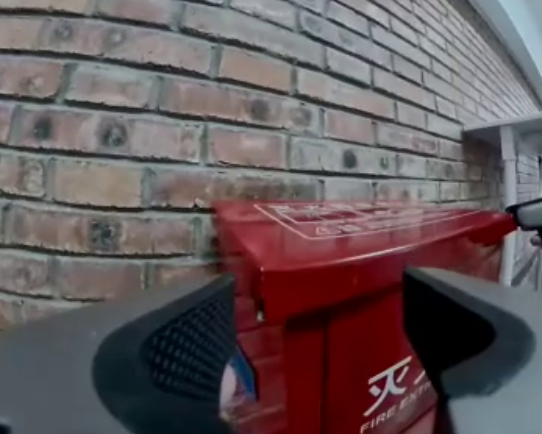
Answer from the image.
Query: Do you think the surface at column 541, row 103 or the surface at column 241, row 131 is closer to the camera?
Result: the surface at column 241, row 131
Query: Of the surface at column 295, row 41 and the surface at column 527, row 72, which is a longer way from the camera?
Result: the surface at column 527, row 72
Query: Work out how far the surface at column 180, row 124 is from the camera's viewpoint. A rough figure will do.
Result: about 28 centimetres
